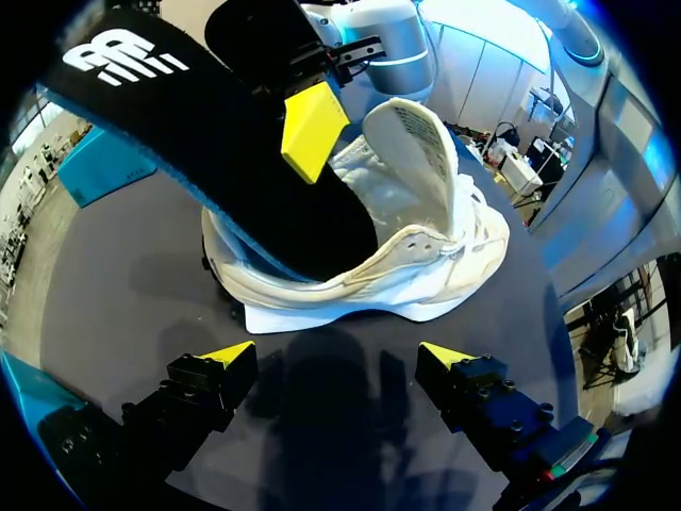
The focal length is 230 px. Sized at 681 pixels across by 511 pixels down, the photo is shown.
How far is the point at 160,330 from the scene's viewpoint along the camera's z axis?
17.2cm

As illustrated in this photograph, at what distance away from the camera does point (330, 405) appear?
0.516 ft

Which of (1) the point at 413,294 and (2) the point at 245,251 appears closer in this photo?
(2) the point at 245,251

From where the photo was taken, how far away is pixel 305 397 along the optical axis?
0.16 m

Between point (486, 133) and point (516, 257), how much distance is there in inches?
105.45

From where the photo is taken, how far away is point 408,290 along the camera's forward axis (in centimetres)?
15.6

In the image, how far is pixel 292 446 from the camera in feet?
0.44

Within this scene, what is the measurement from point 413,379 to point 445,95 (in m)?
2.47

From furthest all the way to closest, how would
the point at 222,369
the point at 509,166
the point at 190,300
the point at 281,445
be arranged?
the point at 509,166
the point at 190,300
the point at 281,445
the point at 222,369

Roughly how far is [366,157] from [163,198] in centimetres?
31.9

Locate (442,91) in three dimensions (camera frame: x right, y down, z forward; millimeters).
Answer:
(1014, -1662, 1560)

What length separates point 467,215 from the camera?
0.14 m

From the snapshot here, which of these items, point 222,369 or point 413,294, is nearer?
point 222,369

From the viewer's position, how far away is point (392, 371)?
0.17 meters

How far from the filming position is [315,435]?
0.14 m

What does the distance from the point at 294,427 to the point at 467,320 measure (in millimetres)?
193

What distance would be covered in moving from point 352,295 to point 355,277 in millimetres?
15

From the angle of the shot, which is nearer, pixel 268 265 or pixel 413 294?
pixel 268 265

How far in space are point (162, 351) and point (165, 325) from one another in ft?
0.10

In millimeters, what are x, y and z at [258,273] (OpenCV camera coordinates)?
(-45, 7, 120)

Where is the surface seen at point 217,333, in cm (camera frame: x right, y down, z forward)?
(-11.2, 6.8, 18.0)

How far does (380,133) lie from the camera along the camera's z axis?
0.398 ft

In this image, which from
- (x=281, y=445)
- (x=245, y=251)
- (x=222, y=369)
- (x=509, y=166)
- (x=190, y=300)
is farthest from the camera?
(x=509, y=166)
